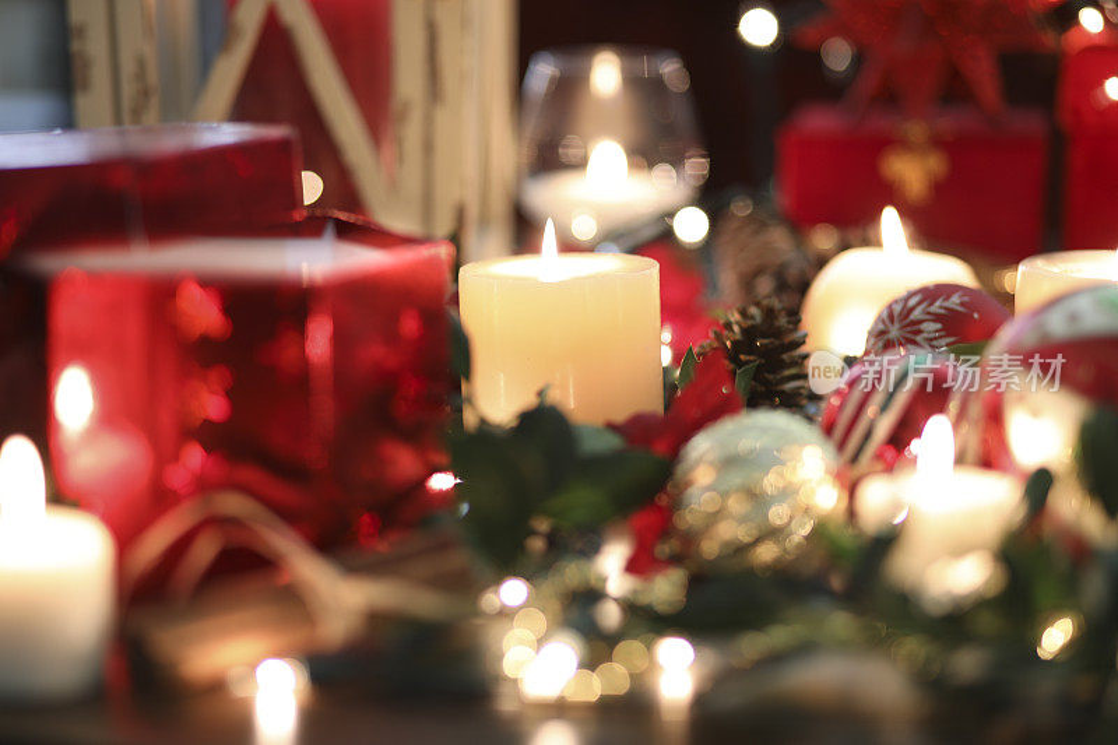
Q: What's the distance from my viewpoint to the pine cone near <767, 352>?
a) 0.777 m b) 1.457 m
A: a)
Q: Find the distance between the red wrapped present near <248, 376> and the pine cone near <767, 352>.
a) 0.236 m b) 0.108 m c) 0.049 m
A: a)
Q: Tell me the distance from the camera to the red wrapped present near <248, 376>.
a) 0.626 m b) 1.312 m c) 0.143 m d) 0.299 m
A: a)
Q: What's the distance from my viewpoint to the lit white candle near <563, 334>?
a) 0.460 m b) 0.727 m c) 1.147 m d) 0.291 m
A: b)
